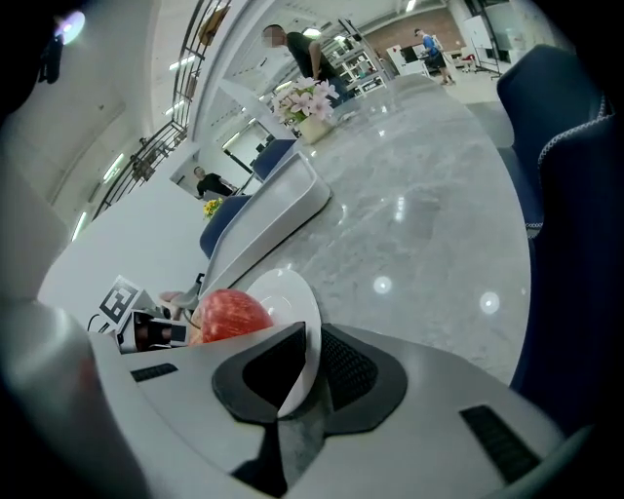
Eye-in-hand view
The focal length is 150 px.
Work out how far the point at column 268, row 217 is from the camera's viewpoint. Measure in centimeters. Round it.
27 cm
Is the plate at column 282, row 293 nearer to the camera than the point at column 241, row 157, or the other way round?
The plate at column 282, row 293
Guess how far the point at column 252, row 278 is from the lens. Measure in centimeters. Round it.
23 cm
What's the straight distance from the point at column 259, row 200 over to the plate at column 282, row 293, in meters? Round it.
0.33 m
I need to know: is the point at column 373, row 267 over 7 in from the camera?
Nope
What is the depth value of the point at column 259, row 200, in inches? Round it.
15 in
